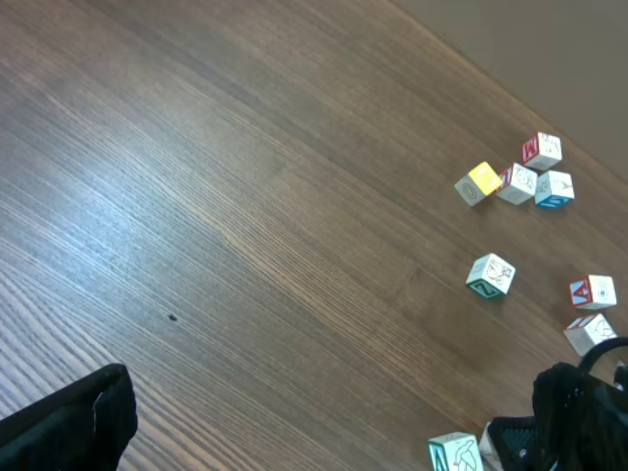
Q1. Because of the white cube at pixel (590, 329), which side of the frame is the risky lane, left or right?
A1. right

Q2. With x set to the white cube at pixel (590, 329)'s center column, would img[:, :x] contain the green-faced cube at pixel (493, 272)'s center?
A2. yes

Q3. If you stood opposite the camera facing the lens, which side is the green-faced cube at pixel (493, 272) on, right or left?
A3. left

